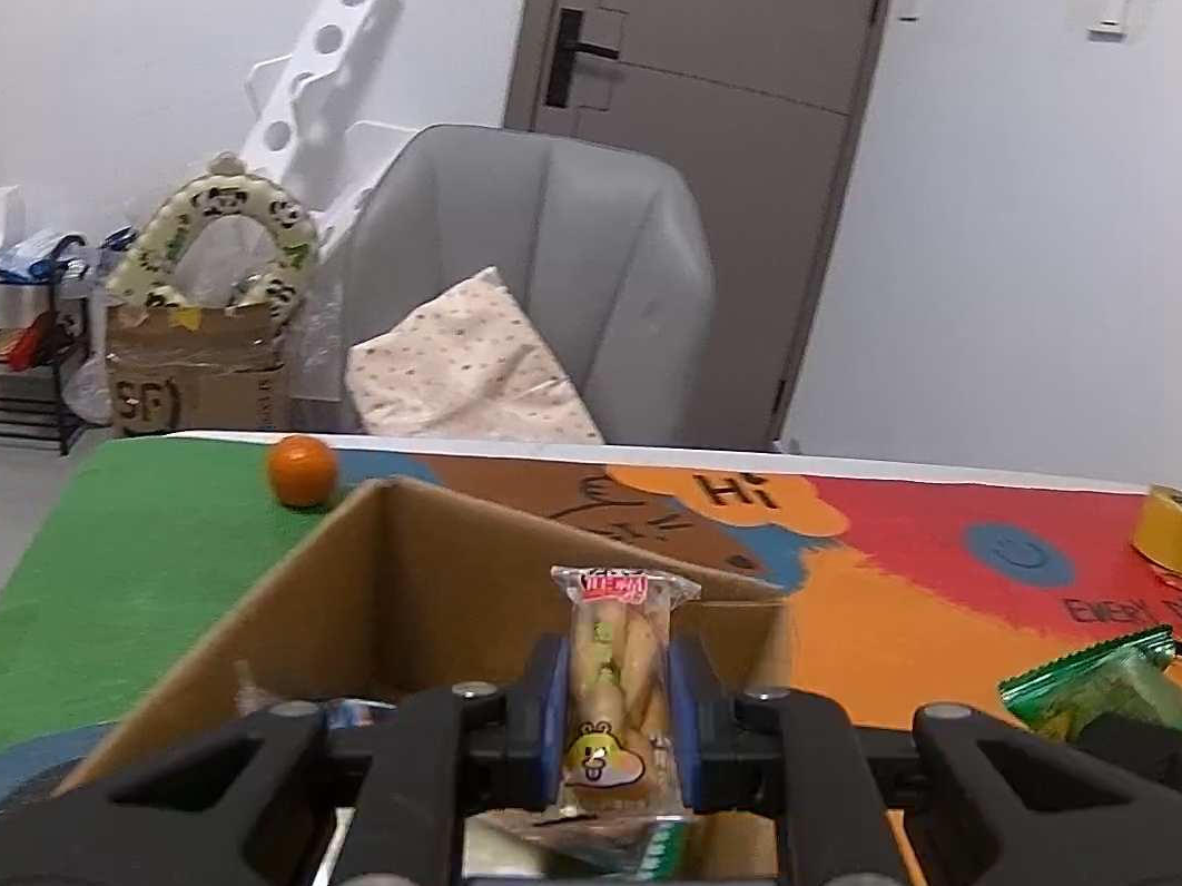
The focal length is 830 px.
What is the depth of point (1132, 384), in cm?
109.2
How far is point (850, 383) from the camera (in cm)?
194.4
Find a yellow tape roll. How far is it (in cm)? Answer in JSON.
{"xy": [1175, 529], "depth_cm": 57.3}
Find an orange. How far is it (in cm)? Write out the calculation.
Location: (301, 472)
Edge pixels: (302, 435), (302, 512)
Span in the image = 512 - 435 = 77 px
Real span ≈ 4.3 cm
Depth = focal length · real span / span in the image = 830 · 4.3 / 77 = 46.4 cm
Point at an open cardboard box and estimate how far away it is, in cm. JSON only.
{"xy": [452, 538], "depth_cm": 29.4}
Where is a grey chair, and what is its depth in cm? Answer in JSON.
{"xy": [551, 282], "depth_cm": 108.5}
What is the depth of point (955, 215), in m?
1.553
